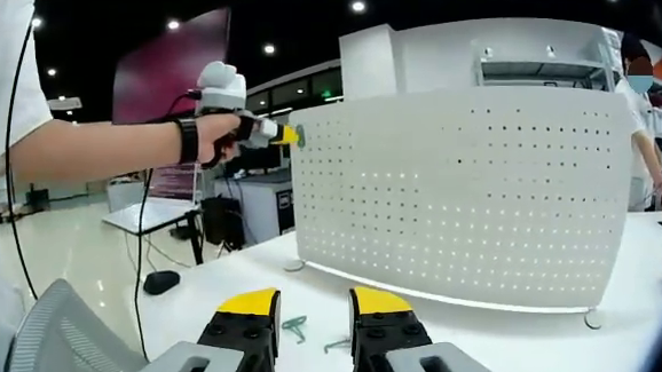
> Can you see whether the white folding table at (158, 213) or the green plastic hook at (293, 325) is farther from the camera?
the white folding table
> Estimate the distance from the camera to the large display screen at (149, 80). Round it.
0.67 m
